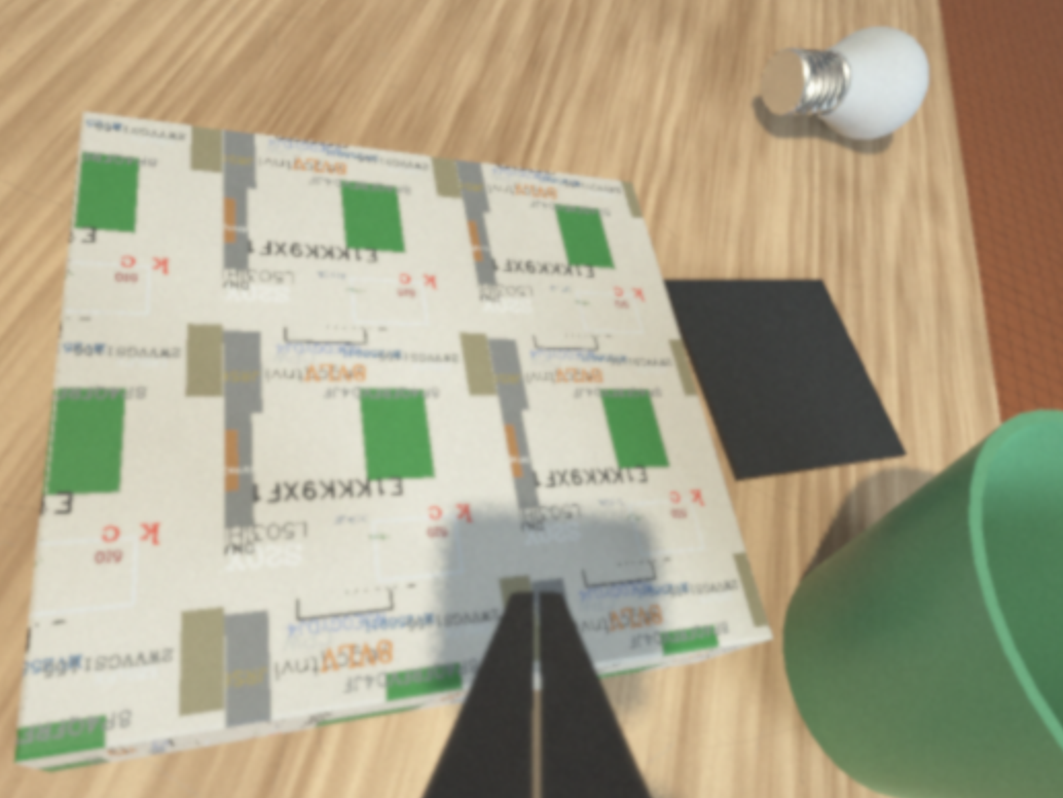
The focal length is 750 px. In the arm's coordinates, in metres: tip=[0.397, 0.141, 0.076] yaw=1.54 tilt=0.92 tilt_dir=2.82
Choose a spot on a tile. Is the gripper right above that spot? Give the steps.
Tile: at (780, 377)
Going straight down, the gripper lands at: (498, 630)
Gap right in the image ≈ 0.108 m
Gap up in the image ≈ 0.097 m
Image right, in the arm's axes = (cos(yaw), sin(yaw)) = (cos(1.54), sin(1.54)) = (0.031, 1.000)
Image up, in the arm's axes = (-sin(yaw), cos(yaw)) = (-1.000, 0.031)
Move = gap right × image right + gap up × image up = 0.108 × (0.031, 1.000) + 0.097 × (-1.000, 0.031) = (-0.094, 0.111) m
New position = tip + move = (0.397, 0.141) + (-0.094, 0.111) = (0.303, 0.252) m
Distance to move = √((-0.094)² + 0.111²) = 0.145 m
Lined up (within 0.02 m)? 0.145 ≥ 0.02, so no
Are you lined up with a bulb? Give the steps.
Bulb: at (850, 83)
Going straight down, the gripper lands at: (498, 630)
Gap right in the image ≈ 0.146 m
Gap up in the image ≈ 0.231 m
Image right, in the arm's axes = (cos(yaw), sin(yaw)) = (cos(1.54), sin(1.54)) = (0.031, 1.000)
Image up, in the arm's axes = (-sin(yaw), cos(yaw)) = (-1.000, 0.031)
Move = gap right × image right + gap up × image up = 0.146 × (0.031, 1.000) + 0.231 × (-1.000, 0.031) = (-0.226, 0.153) m
New position = tip + move = (0.397, 0.141) + (-0.226, 0.153) = (0.171, 0.294) m
Distance to move = √((-0.226)² + 0.153²) = 0.273 m
Lined up (within 0.02 m)? 0.273 ≥ 0.02, so no
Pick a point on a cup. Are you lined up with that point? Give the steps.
Cup: at (940, 644)
Going straight down, the gripper lands at: (498, 630)
Gap right in the image ≈ 0.083 m
Gap up in the image ≈ -0.002 m
Image right, in the arm's axes = (cos(yaw), sin(yaw)) = (cos(1.54), sin(1.54)) = (0.031, 1.000)
Image up, in the arm's axes = (-sin(yaw), cos(yaw)) = (-1.000, 0.031)
Move = gap right × image right + gap up × image up = 0.083 × (0.031, 1.000) + (-0.002) × (-1.000, 0.031) = (0.005, 0.083) m
New position = tip + move = (0.397, 0.141) + (0.005, 0.083) = (0.402, 0.224) m
Distance to move = √(0.005² + 0.083²) = 0.083 m
Lined up (within 0.02 m)? 0.083 ≥ 0.02, so no
